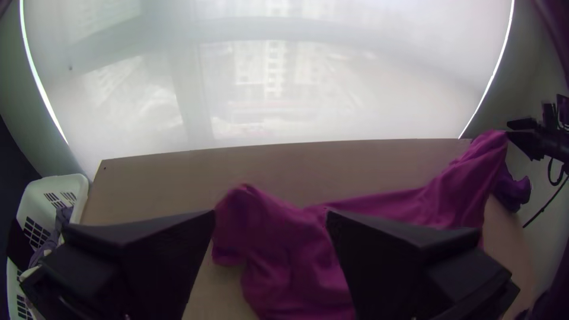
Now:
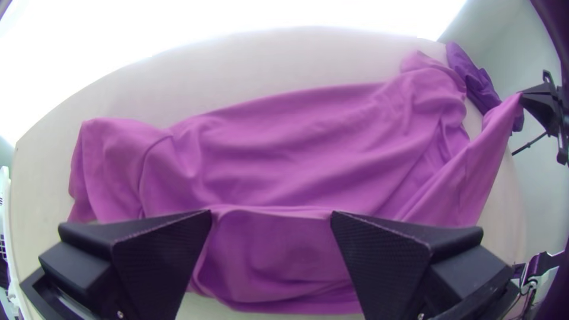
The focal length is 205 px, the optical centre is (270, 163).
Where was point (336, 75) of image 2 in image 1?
[396, 183]
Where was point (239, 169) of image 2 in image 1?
hidden
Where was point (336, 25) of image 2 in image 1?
[396, 140]
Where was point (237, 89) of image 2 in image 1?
[341, 189]
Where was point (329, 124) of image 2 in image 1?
[393, 217]
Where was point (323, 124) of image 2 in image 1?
[390, 216]
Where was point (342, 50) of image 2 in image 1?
[400, 162]
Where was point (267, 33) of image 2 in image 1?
[354, 146]
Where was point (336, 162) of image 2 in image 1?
hidden
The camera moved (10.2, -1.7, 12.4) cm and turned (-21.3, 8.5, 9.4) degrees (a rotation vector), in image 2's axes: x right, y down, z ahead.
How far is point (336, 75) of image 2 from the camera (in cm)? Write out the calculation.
In image 1: (396, 183)
Lens distortion: too large to triangulate
Depth by eye ~ 23.7 cm
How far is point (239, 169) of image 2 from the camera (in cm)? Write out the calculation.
In image 1: hidden, so can't triangulate
Depth by eye ~ 16.8 cm
